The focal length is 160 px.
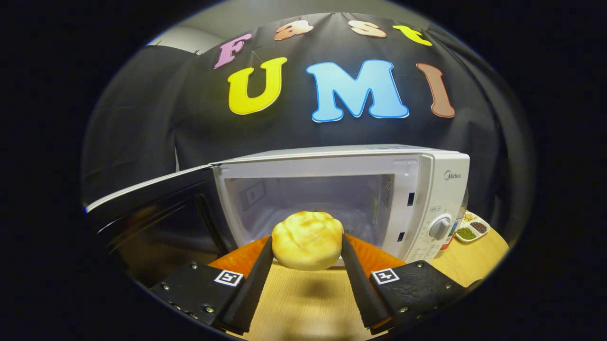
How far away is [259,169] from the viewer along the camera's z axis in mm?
196

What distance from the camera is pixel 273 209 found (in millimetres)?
409

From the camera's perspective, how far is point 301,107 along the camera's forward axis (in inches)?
19.56

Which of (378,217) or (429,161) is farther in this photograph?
(378,217)

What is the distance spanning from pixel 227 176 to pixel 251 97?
0.501 m

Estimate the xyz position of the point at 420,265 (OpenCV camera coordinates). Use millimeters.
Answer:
(69, 63, 60)

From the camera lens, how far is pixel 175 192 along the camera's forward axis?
133mm

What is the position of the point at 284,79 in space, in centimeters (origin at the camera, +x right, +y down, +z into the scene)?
(-9.0, -42.8, 48.4)

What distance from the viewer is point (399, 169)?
16.4cm

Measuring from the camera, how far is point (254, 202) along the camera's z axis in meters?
0.331

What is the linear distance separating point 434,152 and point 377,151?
74 millimetres

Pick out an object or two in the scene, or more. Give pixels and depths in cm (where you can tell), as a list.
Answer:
- microwave door [152, 208]
- small white divided dish [472, 228]
- pale golden bread bun [307, 239]: 11.9 cm
- wooden table [308, 302]
- round dial [440, 228]
- white microwave [331, 166]: 17.5 cm

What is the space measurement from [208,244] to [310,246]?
17.9 cm

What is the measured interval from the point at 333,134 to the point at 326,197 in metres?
0.236

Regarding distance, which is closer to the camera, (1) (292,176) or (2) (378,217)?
(1) (292,176)

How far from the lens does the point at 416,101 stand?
0.380 meters

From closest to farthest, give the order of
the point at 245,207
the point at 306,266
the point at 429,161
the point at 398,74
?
1. the point at 306,266
2. the point at 429,161
3. the point at 245,207
4. the point at 398,74

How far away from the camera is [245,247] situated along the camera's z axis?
11.1 centimetres
